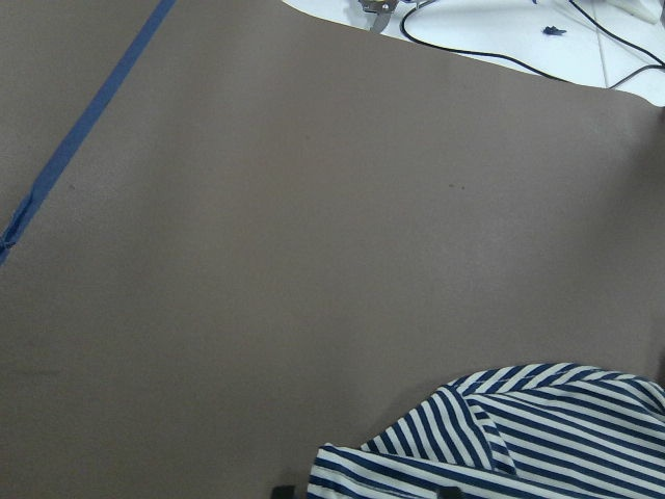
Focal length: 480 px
Give me the depth of the point at (x=501, y=324).
A: 4.7 inches
B: 9.7 inches
C: 2.3 inches
D: 19.9 inches
Answer: B
Could you estimate how far the point at (x=201, y=347) is from the camera?
A: 8.6 inches
B: 4.4 inches
Answer: A
What depth does the camera see the point at (x=614, y=346) at?
A: 17.8 inches
B: 32.0 inches
C: 9.9 inches
D: 57.6 inches
Answer: C
The point at (x=491, y=51) is how far from the point at (x=386, y=477)?
A: 19.6 inches
B: 30.8 inches
Answer: A
Between the point at (x=476, y=473) and the point at (x=491, y=51), which is further from where the shot was taken?
A: the point at (x=491, y=51)
B: the point at (x=476, y=473)
Answer: A
Where along the depth axis is the point at (x=419, y=259), counting from the camera?
A: 15.9 inches
B: 10.2 inches
Answer: B
